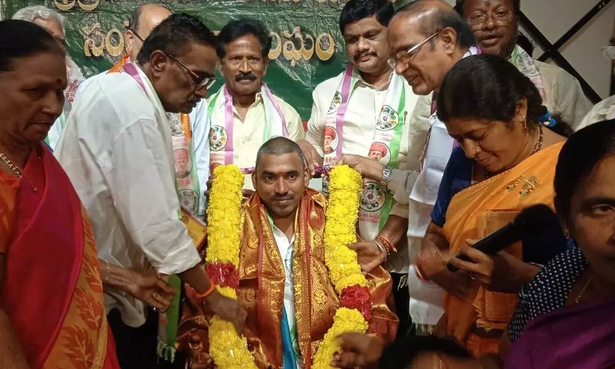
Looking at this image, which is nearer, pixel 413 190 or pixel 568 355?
pixel 568 355

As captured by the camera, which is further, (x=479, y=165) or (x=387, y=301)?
(x=387, y=301)

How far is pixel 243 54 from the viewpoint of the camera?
357cm

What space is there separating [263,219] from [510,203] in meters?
1.62

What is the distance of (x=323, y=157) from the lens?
3519 millimetres

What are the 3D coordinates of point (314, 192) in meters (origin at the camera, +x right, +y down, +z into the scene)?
(0.04, 0.04, 3.27)

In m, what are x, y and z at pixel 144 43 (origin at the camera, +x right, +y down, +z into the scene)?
(-0.63, -0.54, 2.32)

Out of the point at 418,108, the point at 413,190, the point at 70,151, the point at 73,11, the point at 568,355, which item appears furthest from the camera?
the point at 73,11

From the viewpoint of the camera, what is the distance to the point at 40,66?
152 cm

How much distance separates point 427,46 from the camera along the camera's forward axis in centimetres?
237

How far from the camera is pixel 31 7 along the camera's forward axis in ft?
12.1

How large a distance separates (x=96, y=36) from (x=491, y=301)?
3.65 m

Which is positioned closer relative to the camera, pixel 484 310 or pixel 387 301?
pixel 484 310

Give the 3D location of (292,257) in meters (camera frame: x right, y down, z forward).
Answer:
(-0.08, 0.38, 3.11)

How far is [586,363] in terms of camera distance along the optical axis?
3.63 ft

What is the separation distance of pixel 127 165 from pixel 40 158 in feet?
1.28

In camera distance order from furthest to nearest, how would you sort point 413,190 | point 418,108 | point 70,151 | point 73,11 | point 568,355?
point 73,11 → point 418,108 → point 413,190 → point 70,151 → point 568,355

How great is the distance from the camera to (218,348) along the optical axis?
2793mm

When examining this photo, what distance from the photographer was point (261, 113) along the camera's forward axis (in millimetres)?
3702

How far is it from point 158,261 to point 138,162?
1.13 feet

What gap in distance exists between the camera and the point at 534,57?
4.63m

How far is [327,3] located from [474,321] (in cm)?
317

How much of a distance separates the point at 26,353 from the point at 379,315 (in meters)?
1.89
